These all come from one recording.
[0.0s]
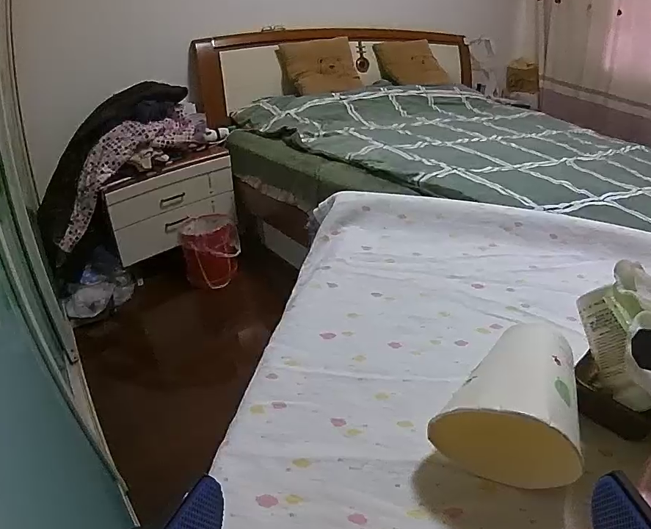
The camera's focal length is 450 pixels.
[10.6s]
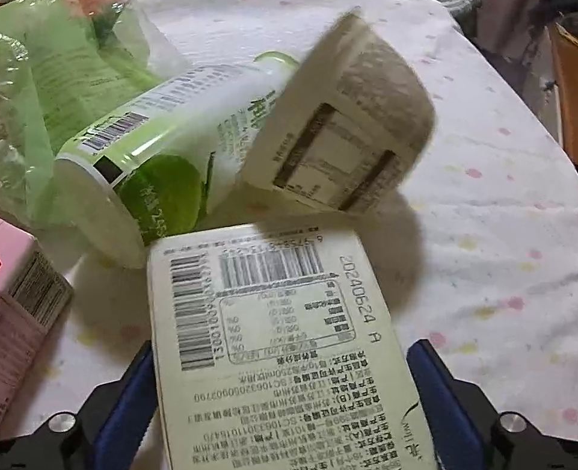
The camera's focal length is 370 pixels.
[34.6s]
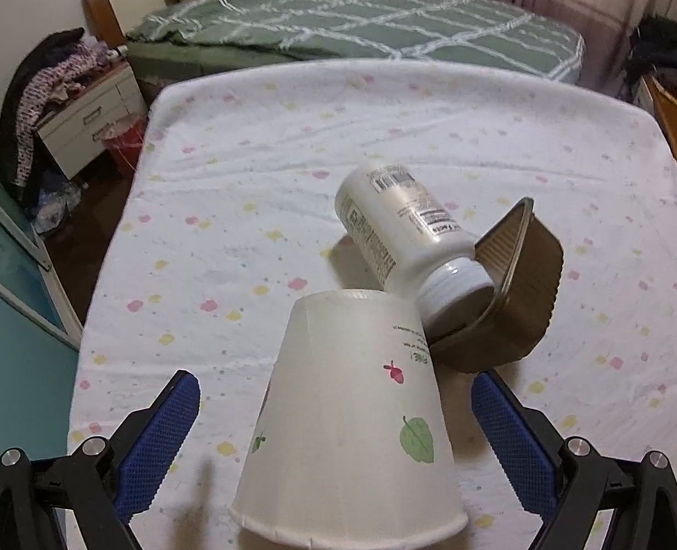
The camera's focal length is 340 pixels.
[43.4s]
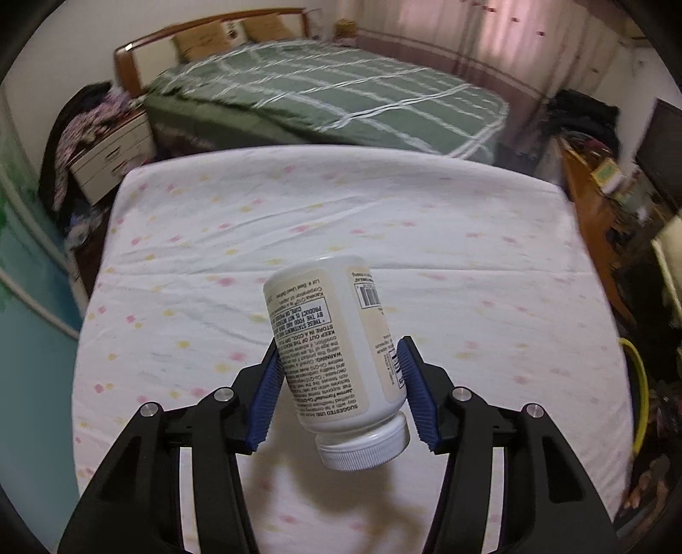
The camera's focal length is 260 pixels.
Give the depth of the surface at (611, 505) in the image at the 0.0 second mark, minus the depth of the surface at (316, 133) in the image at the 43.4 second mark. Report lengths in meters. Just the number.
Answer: -0.60
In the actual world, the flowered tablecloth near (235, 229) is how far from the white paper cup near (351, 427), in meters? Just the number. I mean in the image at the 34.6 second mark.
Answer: 0.15
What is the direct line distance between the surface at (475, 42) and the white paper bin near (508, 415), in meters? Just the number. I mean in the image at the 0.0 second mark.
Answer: 3.41
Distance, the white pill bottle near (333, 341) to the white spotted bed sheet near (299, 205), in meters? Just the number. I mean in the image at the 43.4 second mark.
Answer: 0.17
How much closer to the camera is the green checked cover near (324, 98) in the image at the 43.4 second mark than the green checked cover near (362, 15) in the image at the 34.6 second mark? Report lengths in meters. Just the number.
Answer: 0.23
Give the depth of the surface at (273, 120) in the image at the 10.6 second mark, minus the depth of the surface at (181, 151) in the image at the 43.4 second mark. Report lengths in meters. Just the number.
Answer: -1.01
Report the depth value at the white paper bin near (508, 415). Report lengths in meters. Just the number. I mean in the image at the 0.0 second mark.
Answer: 0.20
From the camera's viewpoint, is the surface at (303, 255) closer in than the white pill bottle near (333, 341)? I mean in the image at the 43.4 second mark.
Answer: no
